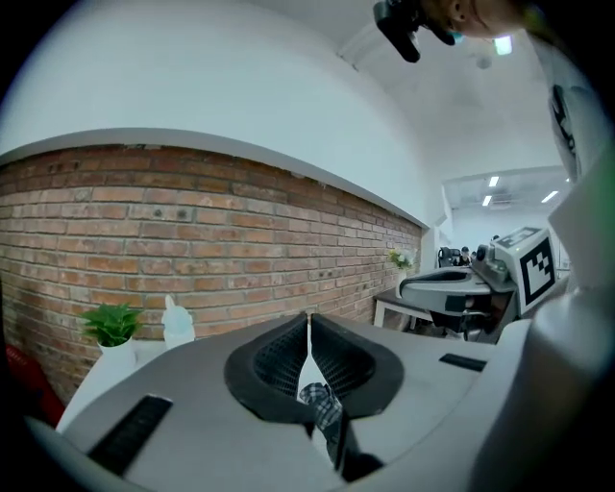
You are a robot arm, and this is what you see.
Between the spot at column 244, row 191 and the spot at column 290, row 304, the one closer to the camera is the spot at column 244, row 191.
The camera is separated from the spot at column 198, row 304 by forty-four centimetres.
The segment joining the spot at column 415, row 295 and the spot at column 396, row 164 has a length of one hundred thirty-four centimetres.
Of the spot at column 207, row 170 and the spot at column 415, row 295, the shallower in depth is the spot at column 415, row 295.
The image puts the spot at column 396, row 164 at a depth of one hundred four centimetres.
